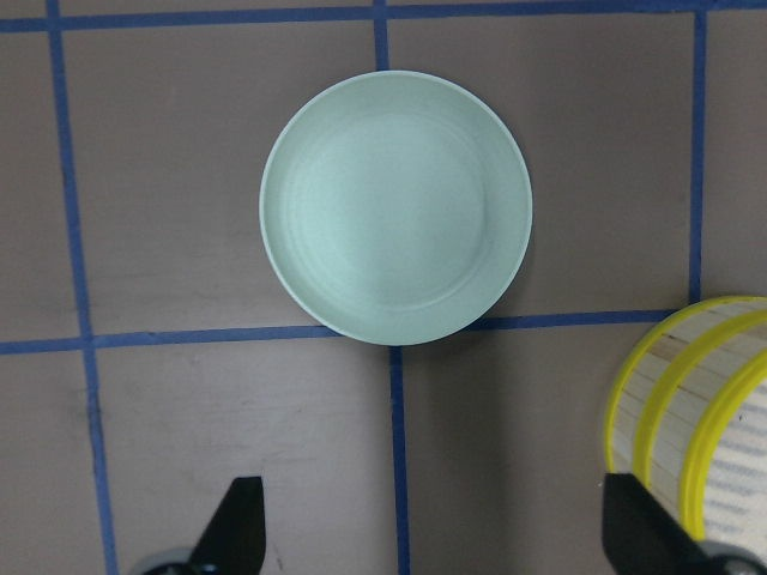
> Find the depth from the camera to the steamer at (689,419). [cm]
It's about 35.0 cm away.
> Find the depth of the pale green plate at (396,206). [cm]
It's about 42.8 cm away.
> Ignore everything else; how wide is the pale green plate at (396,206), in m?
Just about 0.201 m.
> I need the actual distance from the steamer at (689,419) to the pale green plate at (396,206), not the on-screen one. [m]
roughly 0.248 m
